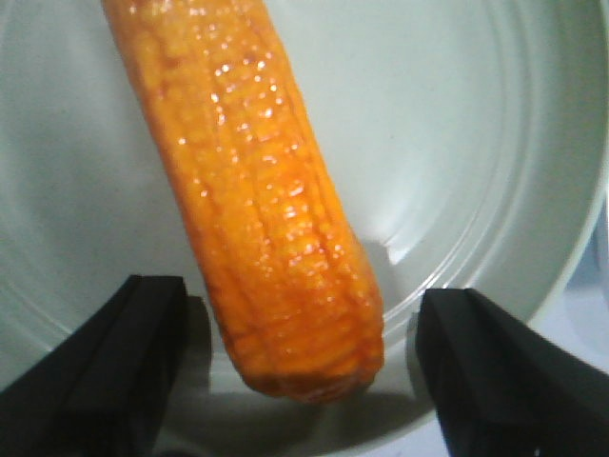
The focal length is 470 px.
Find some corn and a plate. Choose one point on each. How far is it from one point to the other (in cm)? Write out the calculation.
Corn: pixel (286, 270), depth: about 10.1 cm
Plate: pixel (458, 114), depth: about 14.7 cm
Offset across the image: about 6.7 cm
Depth offset = 14.7 - 10.1 = 4.6 cm
Total distance = sqrt(offset across the image^2 + depth offset^2) = sqrt(6.7^2 + 4.6^2) = 8.1 cm
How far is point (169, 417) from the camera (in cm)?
12.2
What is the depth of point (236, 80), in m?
0.099
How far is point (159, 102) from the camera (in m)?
0.098
